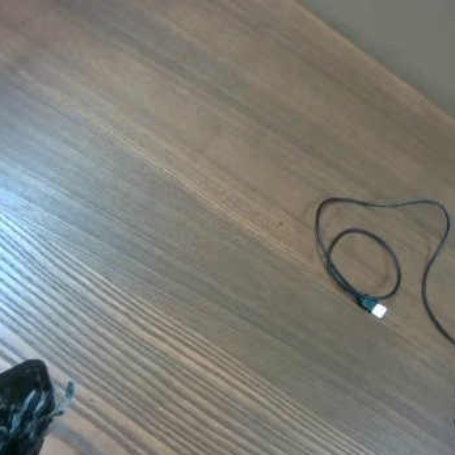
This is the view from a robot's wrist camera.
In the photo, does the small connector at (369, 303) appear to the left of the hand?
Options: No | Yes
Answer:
No
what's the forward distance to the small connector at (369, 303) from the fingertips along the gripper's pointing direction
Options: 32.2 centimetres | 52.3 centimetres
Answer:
32.2 centimetres
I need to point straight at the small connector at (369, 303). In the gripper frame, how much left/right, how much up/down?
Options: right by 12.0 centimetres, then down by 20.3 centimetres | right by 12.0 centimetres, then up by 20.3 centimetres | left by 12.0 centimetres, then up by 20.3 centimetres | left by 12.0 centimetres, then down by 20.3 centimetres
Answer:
right by 12.0 centimetres, then down by 20.3 centimetres
